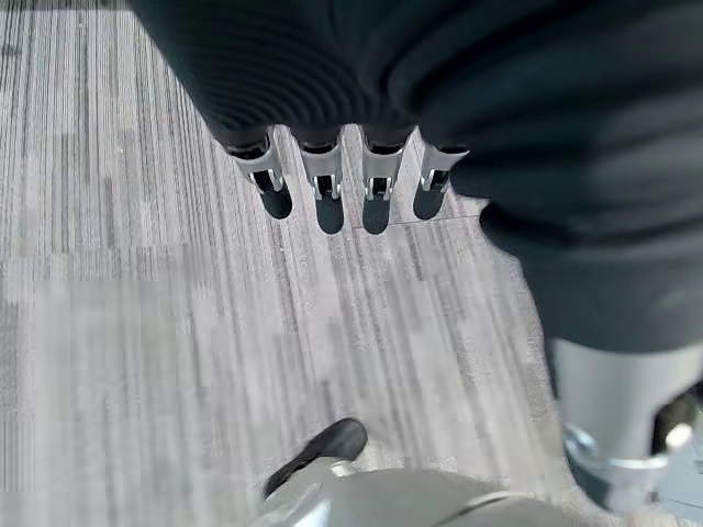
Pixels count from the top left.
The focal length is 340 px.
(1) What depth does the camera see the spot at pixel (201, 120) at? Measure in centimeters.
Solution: 62.4
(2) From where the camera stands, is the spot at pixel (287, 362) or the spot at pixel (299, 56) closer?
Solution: spot at pixel (299, 56)
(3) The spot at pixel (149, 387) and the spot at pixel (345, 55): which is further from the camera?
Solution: spot at pixel (149, 387)
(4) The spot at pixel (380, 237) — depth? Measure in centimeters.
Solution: 64.1
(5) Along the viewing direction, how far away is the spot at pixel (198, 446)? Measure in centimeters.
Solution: 50.5
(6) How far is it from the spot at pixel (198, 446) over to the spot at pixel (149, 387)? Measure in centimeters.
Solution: 11.3
